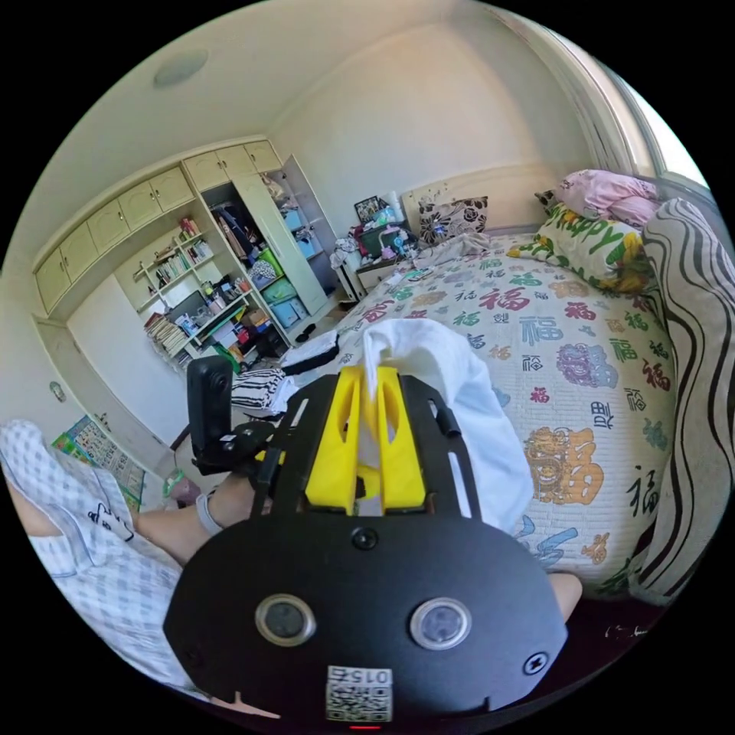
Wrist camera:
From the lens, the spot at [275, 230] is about nine feet away.
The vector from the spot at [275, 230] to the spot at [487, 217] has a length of ten feet.
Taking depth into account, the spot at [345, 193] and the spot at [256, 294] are seven feet apart.
